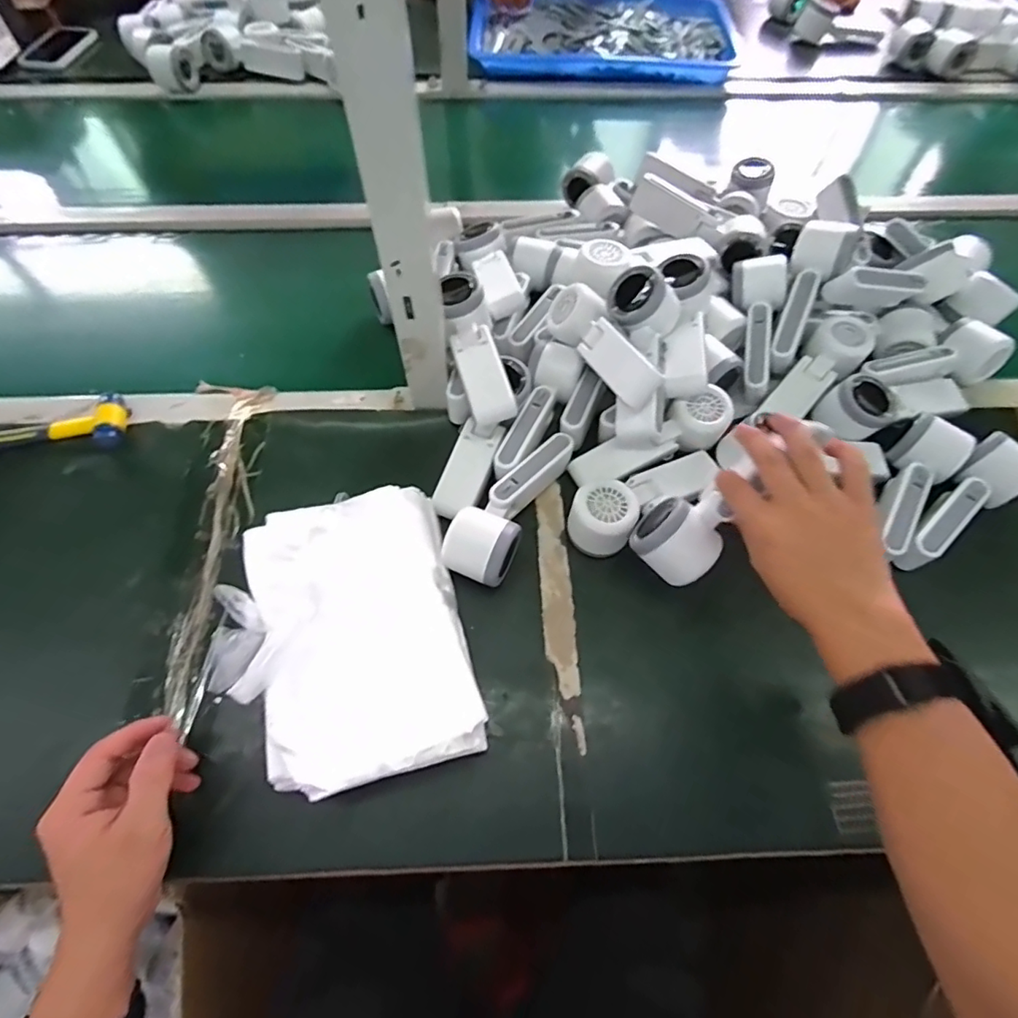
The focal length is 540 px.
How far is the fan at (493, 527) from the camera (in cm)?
48.9
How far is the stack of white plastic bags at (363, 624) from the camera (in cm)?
43.4
